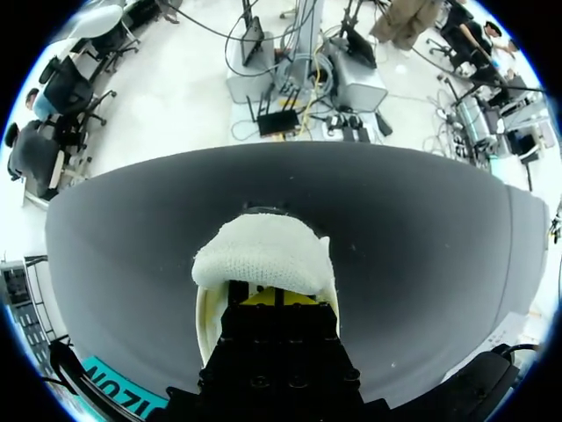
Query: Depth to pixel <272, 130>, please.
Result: 0.824 metres.
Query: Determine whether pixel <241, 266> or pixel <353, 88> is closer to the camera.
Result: Pixel <241, 266>.
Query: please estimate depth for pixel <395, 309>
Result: 0.158 metres.
